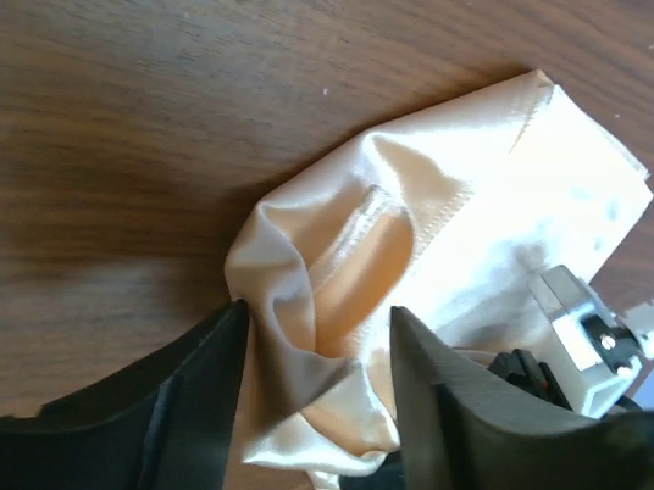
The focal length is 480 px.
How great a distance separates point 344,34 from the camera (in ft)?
0.510

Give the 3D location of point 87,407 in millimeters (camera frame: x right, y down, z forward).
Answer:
(-35, 24, 71)

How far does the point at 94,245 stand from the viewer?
149 mm

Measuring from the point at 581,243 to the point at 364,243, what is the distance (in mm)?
189

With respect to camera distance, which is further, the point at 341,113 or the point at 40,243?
the point at 341,113

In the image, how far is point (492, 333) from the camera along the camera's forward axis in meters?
0.296

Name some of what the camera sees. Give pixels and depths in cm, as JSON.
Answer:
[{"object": "napkin", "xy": [482, 218], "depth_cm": 22.9}]

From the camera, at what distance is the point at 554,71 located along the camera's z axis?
218 millimetres

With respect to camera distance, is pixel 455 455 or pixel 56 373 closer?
pixel 455 455

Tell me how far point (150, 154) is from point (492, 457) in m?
0.127

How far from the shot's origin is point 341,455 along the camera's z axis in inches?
8.26

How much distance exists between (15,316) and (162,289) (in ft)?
0.143

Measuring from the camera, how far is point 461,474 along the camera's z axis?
62 mm

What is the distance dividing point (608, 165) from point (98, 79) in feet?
0.875

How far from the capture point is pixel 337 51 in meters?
0.157

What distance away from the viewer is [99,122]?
13.2cm

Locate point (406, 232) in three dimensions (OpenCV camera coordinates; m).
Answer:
(0.033, -0.005, 0.197)

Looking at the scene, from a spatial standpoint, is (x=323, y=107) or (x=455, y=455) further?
(x=323, y=107)
